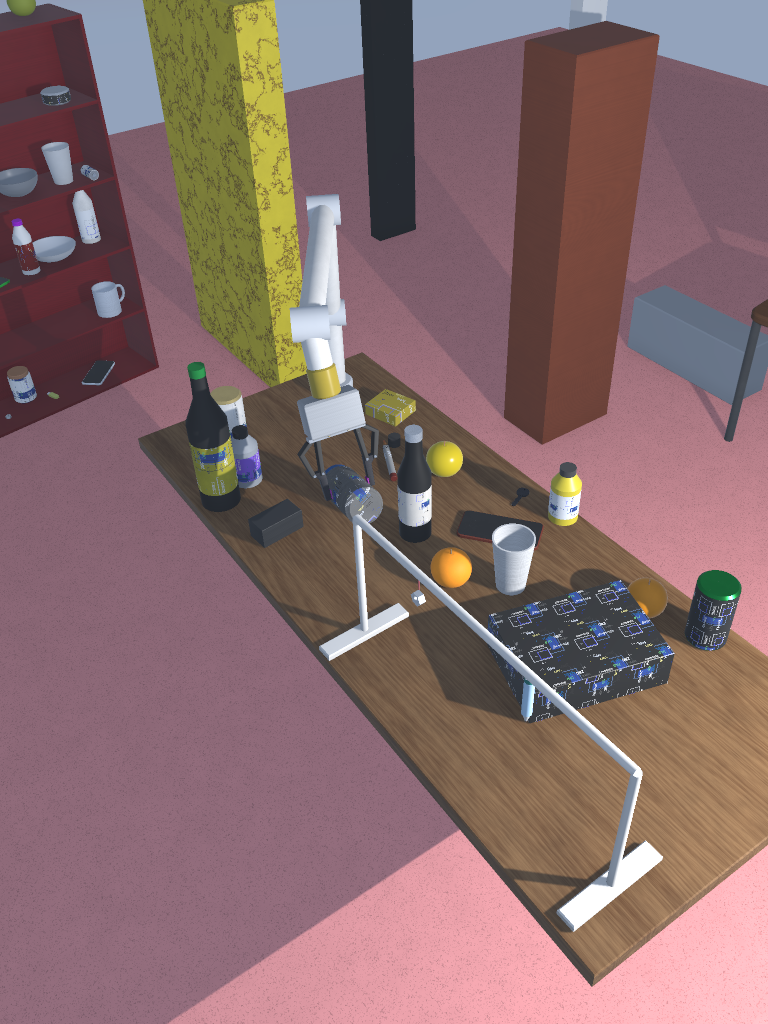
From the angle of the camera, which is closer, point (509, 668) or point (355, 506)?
point (509, 668)

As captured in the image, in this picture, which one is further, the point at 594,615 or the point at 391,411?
the point at 391,411

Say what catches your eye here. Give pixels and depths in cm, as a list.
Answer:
- marker (527, 699): 120.1 cm
- cup (511, 562): 156.4 cm

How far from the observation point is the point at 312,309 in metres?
1.485

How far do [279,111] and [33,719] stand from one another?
1.822 metres

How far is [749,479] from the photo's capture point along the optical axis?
2.922 meters

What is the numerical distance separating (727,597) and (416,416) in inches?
32.38

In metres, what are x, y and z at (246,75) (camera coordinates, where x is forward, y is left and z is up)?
(2.664, 0.385, 1.222)

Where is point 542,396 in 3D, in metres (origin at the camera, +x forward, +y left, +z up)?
(2.983, -0.497, 0.362)

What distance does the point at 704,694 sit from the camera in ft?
4.760

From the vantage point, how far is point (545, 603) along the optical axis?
4.956 feet

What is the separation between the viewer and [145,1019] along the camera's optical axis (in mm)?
1779

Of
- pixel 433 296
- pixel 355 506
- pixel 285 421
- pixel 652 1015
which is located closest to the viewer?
pixel 355 506

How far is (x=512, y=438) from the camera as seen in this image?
10.258 ft

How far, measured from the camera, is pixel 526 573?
1.599 m

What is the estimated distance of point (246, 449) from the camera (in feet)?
5.972

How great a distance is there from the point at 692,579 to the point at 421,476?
126.2cm

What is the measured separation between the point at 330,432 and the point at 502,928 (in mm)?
1062
